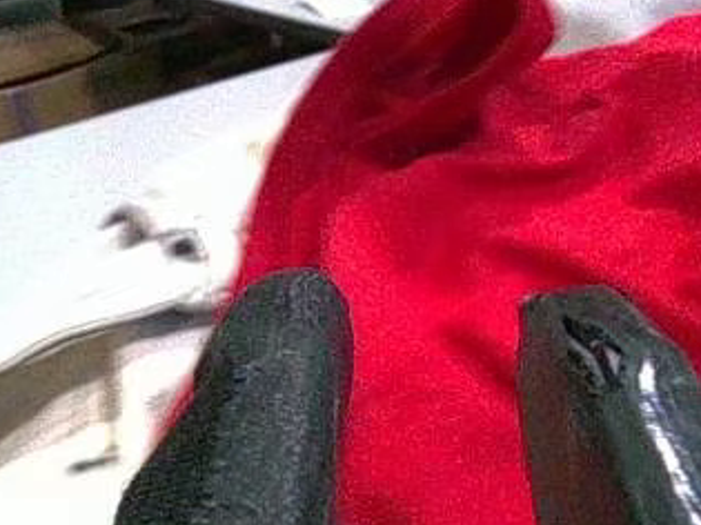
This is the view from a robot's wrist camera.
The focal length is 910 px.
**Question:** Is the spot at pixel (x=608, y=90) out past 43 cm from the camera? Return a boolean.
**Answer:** False

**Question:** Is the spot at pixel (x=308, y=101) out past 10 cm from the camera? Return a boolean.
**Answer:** True

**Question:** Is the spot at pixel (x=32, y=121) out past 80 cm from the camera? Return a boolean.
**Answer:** True

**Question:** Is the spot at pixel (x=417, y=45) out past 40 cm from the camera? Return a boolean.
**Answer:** False

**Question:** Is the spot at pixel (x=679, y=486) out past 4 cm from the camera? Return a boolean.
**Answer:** True

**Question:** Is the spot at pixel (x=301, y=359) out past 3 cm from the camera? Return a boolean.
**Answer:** True

